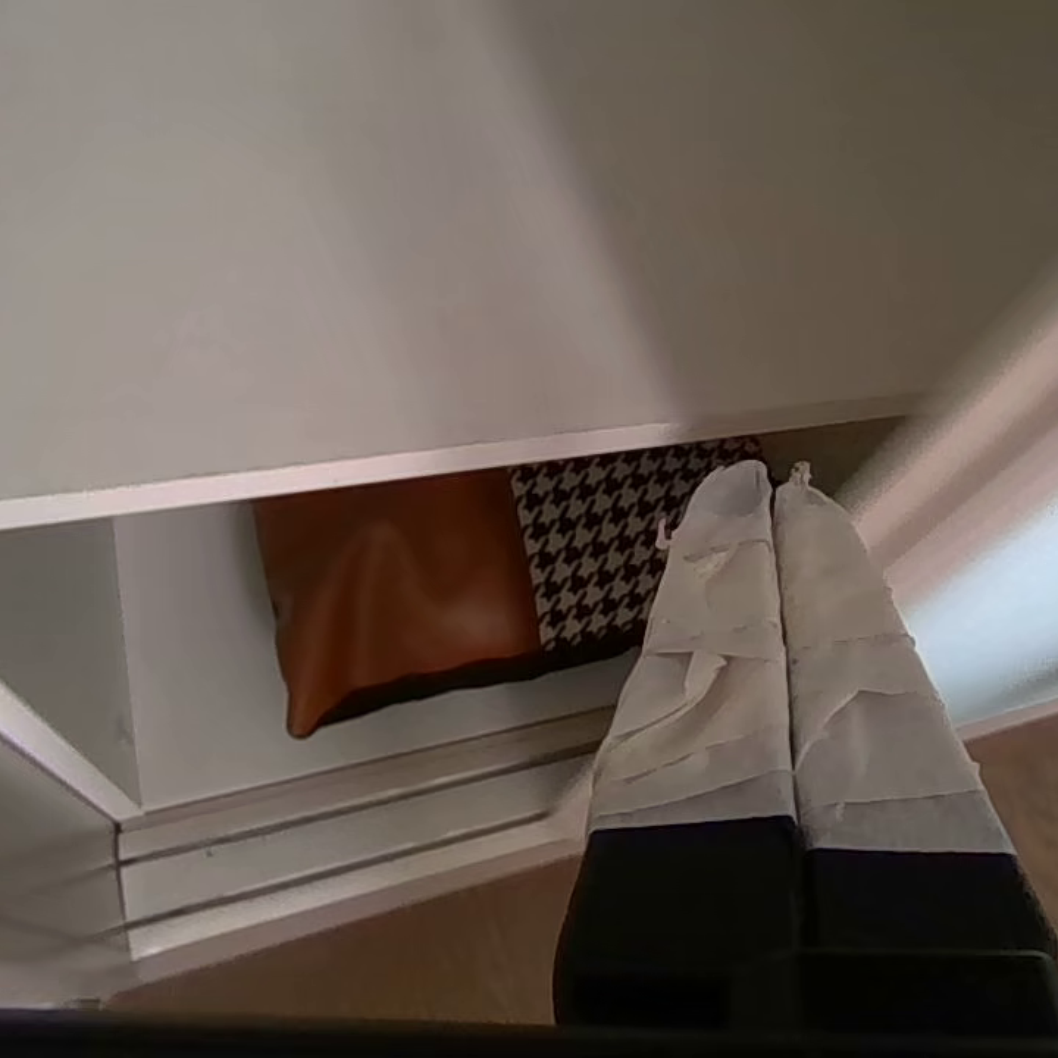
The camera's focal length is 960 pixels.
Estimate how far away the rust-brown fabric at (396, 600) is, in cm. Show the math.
Actual span ≈ 18.6 cm
Edge pixels: (276, 619), (529, 580)
Span in pixels = √((529 - 276)² + (619 - 580)²) = 256 px
Depth = focal length × actual span / span in pixels = 960 × 18.6 / 256 = 69.8 cm
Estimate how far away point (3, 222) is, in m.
0.316
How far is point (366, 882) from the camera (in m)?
0.680
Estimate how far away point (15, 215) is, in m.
0.318
